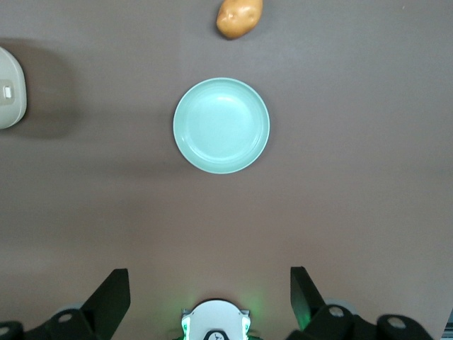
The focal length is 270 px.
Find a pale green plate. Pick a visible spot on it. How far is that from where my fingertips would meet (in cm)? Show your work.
Where the fingertips would meet: pixel (212, 264), depth: about 15.5 cm
Pale green plate: pixel (221, 122), depth: about 57.0 cm
Ahead = object depth - fingertip depth = 57.0 - 15.5 = 41.5 cm
Right of the fingertips: about -0.8 cm
Down from the fingertips: about -15.4 cm
Total distance = sqrt(ahead^2 + right^2 + down^2) = sqrt(41.5^2 + (-0.8)^2 + (-15.4)^2) = 44.3 cm
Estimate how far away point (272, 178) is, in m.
0.626
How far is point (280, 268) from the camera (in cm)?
71.0
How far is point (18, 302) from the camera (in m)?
0.707
